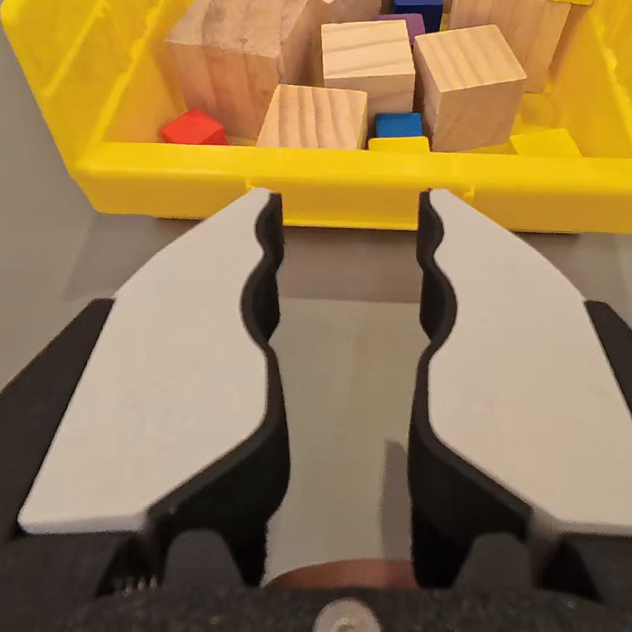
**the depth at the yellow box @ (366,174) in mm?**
The yellow box @ (366,174) sits about 191 mm away.

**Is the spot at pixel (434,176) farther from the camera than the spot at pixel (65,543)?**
yes

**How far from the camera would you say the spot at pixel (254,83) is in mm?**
It's 237 mm away.

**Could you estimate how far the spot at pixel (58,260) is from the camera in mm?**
The depth is 247 mm.

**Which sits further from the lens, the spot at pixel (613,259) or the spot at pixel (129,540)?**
The spot at pixel (613,259), I'd say.

